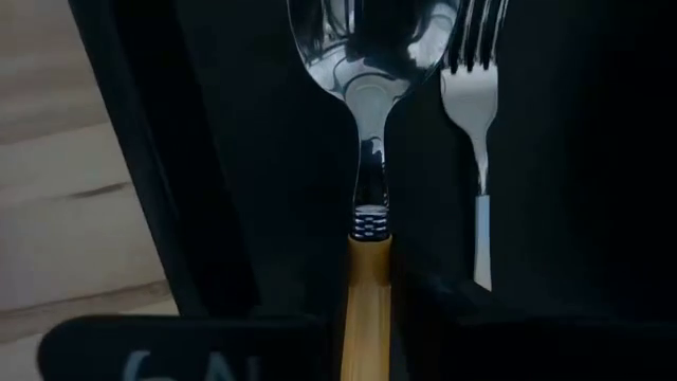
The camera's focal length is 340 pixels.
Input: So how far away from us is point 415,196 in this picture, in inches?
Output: Point 415,196 sits about 5.0 in away.
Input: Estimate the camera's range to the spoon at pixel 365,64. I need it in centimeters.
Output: About 9.9 cm from the camera.
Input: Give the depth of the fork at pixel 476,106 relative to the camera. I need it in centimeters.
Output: Somewhere near 12.2 cm.
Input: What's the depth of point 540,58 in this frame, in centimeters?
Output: Approximately 12.3 cm.
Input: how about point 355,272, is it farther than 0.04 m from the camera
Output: yep
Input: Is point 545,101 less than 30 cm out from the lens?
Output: yep
